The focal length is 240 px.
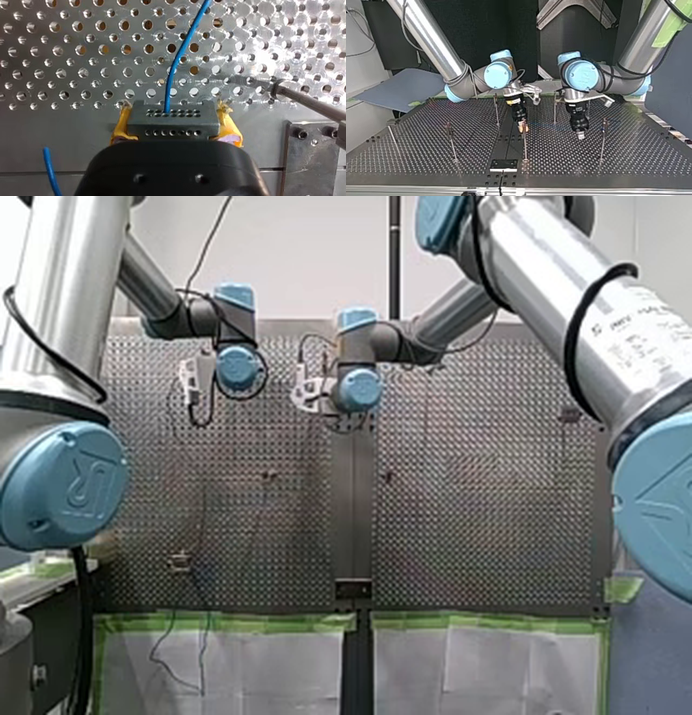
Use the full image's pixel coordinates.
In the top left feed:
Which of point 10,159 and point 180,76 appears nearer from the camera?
point 180,76

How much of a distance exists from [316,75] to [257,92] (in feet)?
0.175

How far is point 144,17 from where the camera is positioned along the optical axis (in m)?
0.209

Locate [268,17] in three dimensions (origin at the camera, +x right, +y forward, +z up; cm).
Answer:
(8.1, 20.8, 7.1)

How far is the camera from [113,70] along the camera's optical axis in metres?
0.221

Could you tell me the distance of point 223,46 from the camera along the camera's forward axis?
8.45 inches

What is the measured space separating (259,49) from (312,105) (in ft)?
0.225

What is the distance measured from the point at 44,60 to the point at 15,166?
0.372 ft

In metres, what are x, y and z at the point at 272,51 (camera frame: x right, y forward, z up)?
(0.088, 0.215, 0.043)

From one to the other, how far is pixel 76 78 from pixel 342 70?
0.786 ft

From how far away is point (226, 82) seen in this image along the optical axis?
223mm

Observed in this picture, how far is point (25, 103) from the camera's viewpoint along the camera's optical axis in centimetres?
22.9

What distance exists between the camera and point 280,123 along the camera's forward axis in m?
0.231

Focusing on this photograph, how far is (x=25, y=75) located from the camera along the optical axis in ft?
0.731

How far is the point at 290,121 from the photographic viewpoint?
23.0 centimetres

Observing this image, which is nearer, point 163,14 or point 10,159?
point 163,14

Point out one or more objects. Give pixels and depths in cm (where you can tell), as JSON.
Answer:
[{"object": "perforated table", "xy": [61, 49], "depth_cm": 21.7}, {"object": "grey connector", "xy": [170, 113], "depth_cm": 12.1}, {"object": "blue cable", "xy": [178, 56]}]
